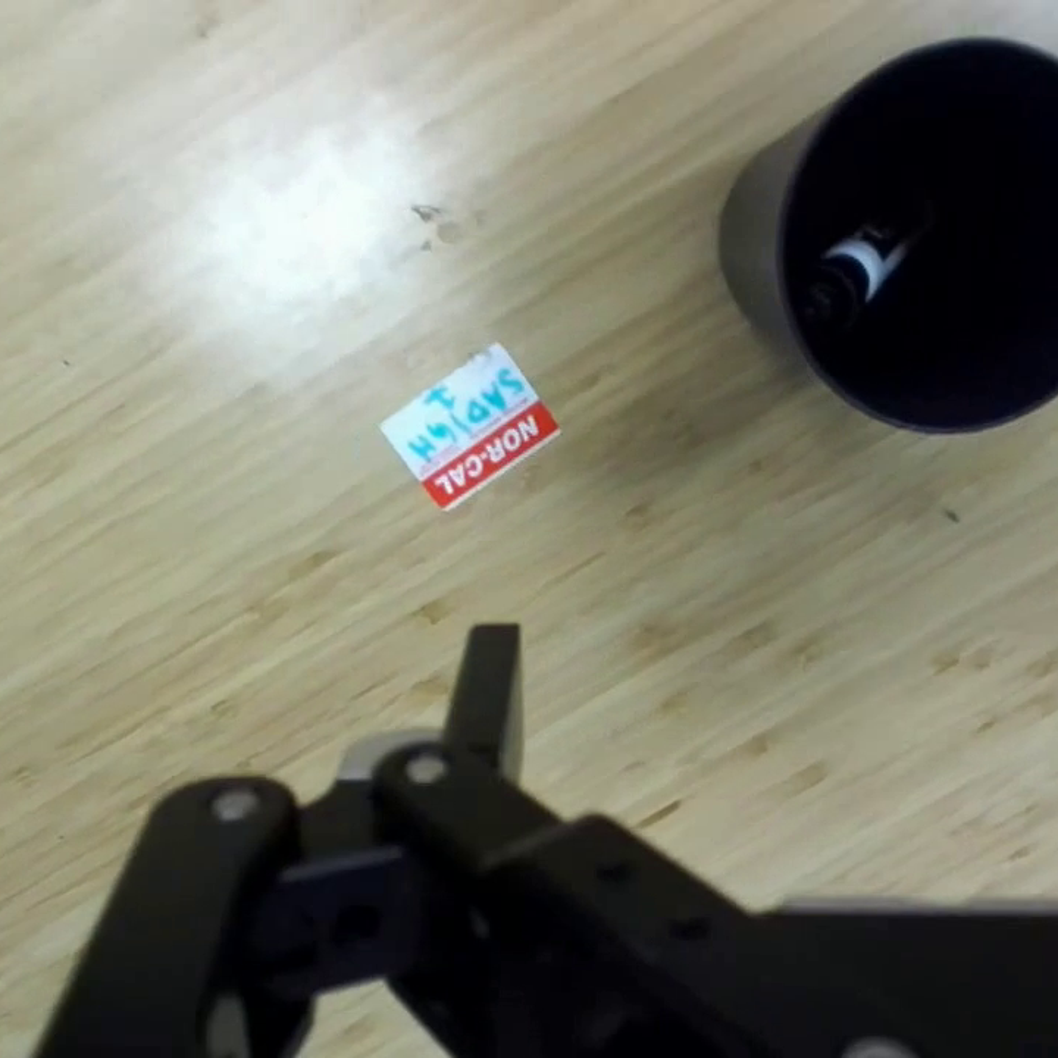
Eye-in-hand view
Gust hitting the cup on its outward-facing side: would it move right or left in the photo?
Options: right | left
left
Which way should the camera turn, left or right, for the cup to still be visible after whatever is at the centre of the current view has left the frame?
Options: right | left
right
